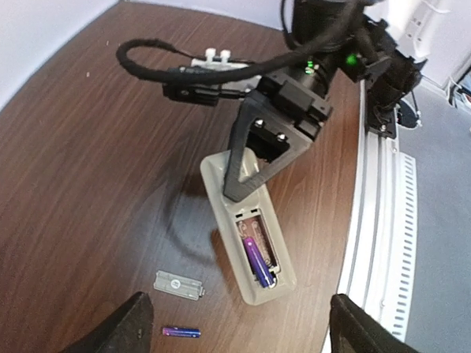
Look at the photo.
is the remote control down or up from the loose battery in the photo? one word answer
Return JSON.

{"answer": "up"}

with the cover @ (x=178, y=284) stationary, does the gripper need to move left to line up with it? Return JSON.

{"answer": true}

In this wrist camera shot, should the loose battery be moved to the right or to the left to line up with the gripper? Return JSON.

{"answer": "right"}

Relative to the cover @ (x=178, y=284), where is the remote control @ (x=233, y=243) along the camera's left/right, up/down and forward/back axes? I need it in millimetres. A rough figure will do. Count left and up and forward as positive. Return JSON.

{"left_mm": -68, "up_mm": 79, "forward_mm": -89}

